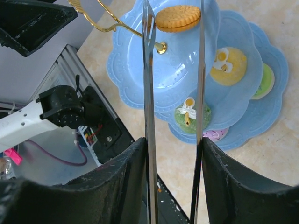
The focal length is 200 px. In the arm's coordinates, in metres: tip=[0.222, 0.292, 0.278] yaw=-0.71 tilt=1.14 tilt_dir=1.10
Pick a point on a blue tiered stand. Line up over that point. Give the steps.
Blue tiered stand: pixel (178, 66)
Where the gripper would land: (239, 151)
Error right in the picture ≈ -0.024 m
Error up in the picture ≈ 0.088 m
Picture right, in the arm's axes = (cos(yaw), sin(yaw)) = (cos(-0.71), sin(-0.71)) = (0.758, -0.652)
Picture up, in the arm's axes = (-sin(yaw), cos(yaw)) = (0.652, 0.758)
Move = error right × picture right + error up × picture up = -0.024 × (0.758, -0.652) + 0.088 × (0.652, 0.758) = (0.039, 0.082) m
Target = tip + move = (0.222, 0.292) + (0.039, 0.082) = (0.261, 0.374) m
Length of the move = √(0.039² + 0.082²) = 0.091 m
Lined up already (within 0.02 m)? 0.091 ≥ 0.02, so no
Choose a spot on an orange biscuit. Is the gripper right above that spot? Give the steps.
Orange biscuit: pixel (177, 17)
Where the gripper would land: (239, 151)
Error right in the picture ≈ -0.005 m
Error up in the picture ≈ 0.115 m
Picture right, in the arm's axes = (cos(yaw), sin(yaw)) = (cos(-0.71), sin(-0.71)) = (0.758, -0.652)
Picture up, in the arm's axes = (-sin(yaw), cos(yaw)) = (0.652, 0.758)
Move = error right × picture right + error up × picture up = -0.005 × (0.758, -0.652) + 0.115 × (0.652, 0.758) = (0.071, 0.090) m
Target = tip + move = (0.222, 0.292) + (0.071, 0.090) = (0.293, 0.382) m
Length of the move = √(0.071² + 0.090²) = 0.115 m
Lined up (within 0.02 m)? 0.115 ≥ 0.02, so no
